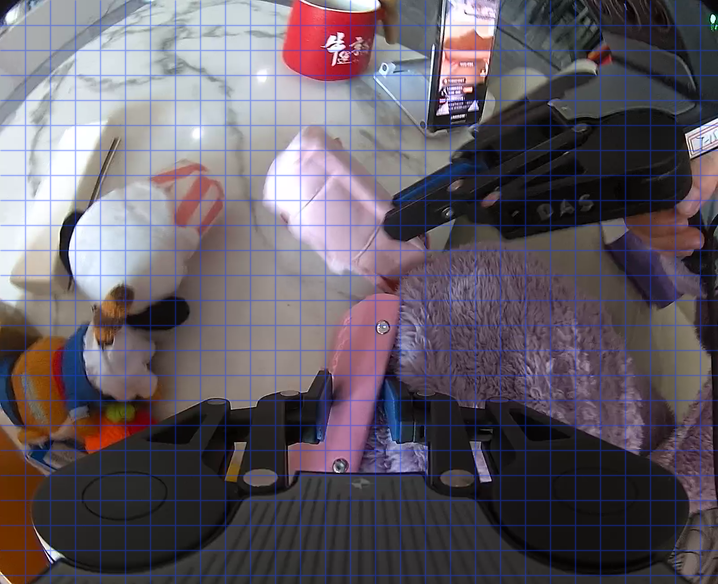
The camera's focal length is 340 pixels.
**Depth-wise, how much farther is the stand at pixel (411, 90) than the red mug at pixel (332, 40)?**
5.3 centimetres

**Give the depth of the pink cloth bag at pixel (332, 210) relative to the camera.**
14.9 centimetres

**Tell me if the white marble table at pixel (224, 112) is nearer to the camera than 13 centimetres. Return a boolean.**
false

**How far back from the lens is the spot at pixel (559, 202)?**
8.3 centimetres

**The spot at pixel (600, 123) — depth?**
8.2 centimetres

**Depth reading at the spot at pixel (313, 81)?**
27.0 centimetres

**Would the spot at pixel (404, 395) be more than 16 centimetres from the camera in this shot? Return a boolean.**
false

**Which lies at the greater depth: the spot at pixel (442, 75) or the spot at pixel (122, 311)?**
the spot at pixel (442, 75)

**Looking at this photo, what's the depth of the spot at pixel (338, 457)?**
12.1 centimetres

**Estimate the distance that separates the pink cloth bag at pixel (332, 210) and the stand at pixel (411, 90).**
22.4 centimetres

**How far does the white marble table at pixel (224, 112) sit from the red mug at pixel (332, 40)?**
11.5 centimetres

